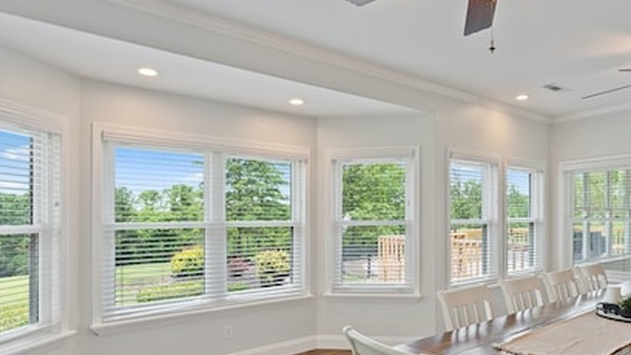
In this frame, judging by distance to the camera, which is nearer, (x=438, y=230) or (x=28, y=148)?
(x=28, y=148)

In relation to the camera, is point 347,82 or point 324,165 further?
point 324,165

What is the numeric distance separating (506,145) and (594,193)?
132 centimetres

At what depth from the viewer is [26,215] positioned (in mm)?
2933

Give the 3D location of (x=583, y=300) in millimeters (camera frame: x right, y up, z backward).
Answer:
(1942, -883, -2664)

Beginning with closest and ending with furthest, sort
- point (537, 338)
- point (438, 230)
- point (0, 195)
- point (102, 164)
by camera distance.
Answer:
1. point (537, 338)
2. point (0, 195)
3. point (102, 164)
4. point (438, 230)

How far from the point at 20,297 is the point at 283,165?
230 cm

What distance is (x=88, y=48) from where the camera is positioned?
2.76 meters

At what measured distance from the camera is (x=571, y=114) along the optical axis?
492cm

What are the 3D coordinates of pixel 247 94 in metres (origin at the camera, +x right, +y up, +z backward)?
(-0.55, 0.69, -3.60)

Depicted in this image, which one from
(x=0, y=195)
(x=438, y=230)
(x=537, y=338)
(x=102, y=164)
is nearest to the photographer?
(x=537, y=338)

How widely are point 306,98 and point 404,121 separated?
3.72 feet

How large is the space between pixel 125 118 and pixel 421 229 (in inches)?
111

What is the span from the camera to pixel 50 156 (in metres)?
3.07

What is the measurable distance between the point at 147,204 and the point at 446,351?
2.69 meters

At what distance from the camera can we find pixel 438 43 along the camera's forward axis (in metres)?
3.11

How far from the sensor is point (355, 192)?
14.0ft

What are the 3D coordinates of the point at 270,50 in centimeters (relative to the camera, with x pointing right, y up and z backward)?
(-31, 93, -313)

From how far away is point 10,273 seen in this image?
279 centimetres

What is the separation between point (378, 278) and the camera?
4.15 meters

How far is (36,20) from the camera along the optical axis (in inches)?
95.6

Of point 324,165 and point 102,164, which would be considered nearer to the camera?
point 102,164

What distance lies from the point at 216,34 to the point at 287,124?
4.49ft
